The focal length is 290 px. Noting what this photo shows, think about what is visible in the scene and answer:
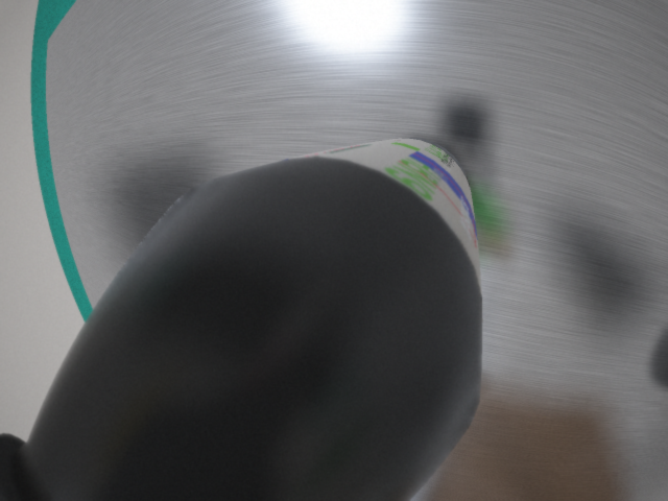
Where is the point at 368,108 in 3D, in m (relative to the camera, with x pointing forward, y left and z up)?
(0.111, -0.015, 0.059)

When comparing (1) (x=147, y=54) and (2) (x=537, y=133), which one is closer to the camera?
(2) (x=537, y=133)

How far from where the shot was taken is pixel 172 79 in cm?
14.5

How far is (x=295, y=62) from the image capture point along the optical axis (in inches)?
4.50

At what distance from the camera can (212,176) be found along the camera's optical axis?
16.1 centimetres

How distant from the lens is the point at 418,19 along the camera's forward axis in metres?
0.087

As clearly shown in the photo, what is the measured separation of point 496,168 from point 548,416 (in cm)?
15.8

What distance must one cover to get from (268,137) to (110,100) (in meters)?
0.187

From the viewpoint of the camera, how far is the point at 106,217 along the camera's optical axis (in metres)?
0.248

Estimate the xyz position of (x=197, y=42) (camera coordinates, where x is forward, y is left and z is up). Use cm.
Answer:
(12.8, 8.0, 12.2)

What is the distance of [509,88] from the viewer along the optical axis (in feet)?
0.279

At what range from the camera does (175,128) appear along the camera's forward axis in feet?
0.522

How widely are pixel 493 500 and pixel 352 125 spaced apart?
34.4 cm

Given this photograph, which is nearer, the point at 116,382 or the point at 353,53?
the point at 116,382

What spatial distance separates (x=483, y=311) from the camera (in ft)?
0.409

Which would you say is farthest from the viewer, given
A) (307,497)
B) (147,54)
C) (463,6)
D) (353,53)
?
(147,54)

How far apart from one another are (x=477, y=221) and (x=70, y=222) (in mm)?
522
